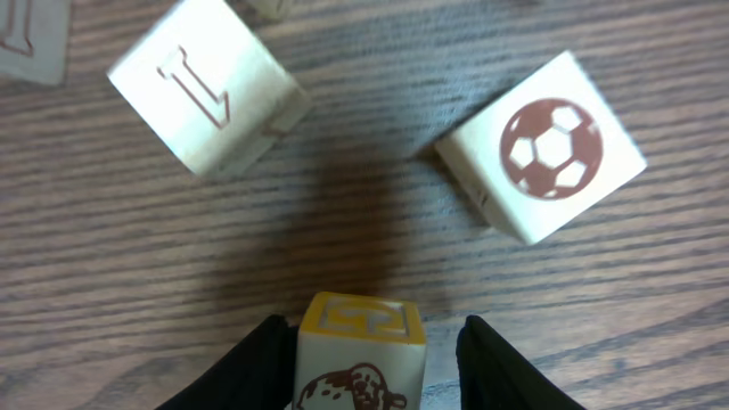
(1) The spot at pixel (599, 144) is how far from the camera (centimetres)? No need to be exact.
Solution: 8 centimetres
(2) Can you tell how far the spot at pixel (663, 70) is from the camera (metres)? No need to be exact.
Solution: 0.10 metres
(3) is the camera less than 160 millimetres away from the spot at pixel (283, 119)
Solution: yes
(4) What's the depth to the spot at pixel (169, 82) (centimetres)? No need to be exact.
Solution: 8 centimetres
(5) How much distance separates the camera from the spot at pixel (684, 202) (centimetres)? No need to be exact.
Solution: 11 centimetres
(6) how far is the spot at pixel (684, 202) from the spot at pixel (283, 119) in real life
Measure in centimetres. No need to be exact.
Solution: 12 centimetres
